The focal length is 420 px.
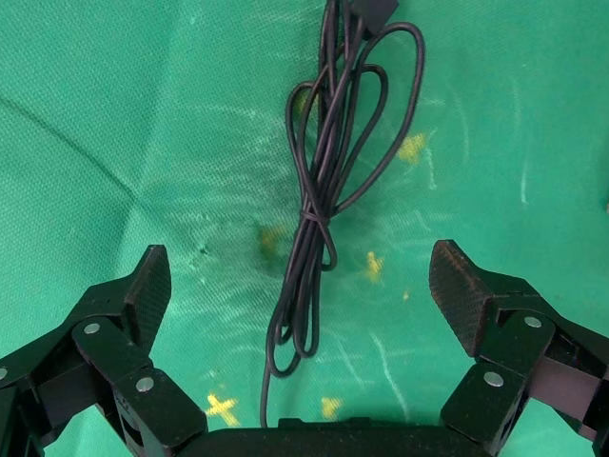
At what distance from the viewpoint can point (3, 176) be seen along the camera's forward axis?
0.151 metres

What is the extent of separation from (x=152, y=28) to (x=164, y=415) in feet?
0.468

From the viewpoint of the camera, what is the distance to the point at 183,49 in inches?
6.33

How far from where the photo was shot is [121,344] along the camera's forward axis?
0.090 m

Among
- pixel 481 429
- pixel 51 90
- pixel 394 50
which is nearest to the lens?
pixel 481 429

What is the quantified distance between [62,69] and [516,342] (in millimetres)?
171

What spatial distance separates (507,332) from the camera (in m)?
0.099

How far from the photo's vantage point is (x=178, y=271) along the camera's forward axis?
0.599 ft

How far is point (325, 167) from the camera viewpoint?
172mm

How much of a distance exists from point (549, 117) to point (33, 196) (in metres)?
0.244

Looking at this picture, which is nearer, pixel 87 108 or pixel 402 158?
pixel 87 108

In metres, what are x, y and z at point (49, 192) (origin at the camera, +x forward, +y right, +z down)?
(0.158, -0.102, -0.014)

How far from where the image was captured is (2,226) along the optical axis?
0.155 m

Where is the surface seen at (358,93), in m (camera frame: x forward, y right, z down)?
(0.185, 0.023, -0.059)

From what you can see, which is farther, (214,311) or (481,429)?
(214,311)

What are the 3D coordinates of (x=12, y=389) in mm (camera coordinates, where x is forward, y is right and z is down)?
(77, -58, 32)

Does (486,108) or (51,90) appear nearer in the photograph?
(51,90)

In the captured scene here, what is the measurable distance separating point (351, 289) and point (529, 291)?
0.331 ft

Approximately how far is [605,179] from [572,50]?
0.074 m

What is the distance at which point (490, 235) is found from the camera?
0.228 m

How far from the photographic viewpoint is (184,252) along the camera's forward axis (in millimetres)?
181

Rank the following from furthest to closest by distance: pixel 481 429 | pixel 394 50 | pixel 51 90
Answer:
pixel 394 50 > pixel 51 90 > pixel 481 429

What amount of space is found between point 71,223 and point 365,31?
0.466ft
